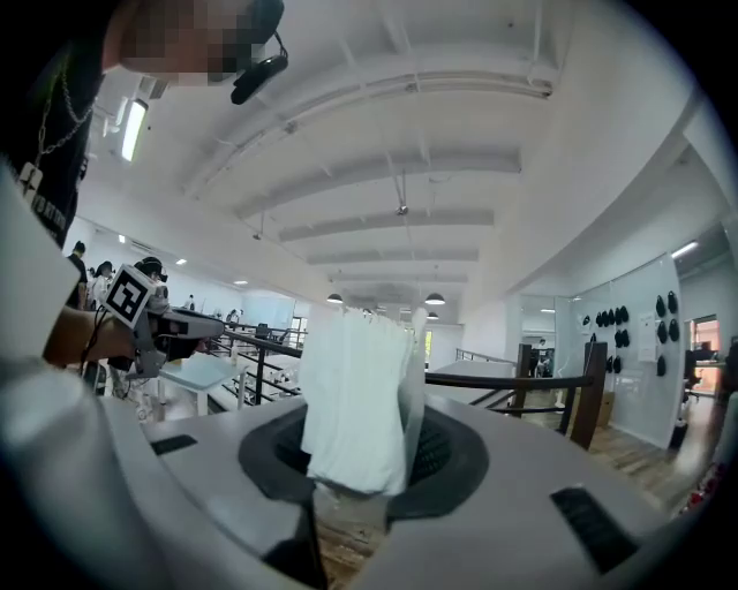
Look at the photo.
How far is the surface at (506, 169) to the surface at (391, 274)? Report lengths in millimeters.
Estimated: 4524 millimeters.
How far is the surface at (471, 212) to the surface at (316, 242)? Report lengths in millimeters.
Estimated: 3960 millimeters.
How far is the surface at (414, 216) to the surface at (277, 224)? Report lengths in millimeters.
Estimated: 3356 millimeters.
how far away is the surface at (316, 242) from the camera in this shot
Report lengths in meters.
4.767 meters from the camera.
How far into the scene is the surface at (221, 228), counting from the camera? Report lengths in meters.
The camera is 3.523 meters from the surface at (221, 228).
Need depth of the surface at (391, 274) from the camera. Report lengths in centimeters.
The camera is 593.9 centimeters from the surface at (391, 274).
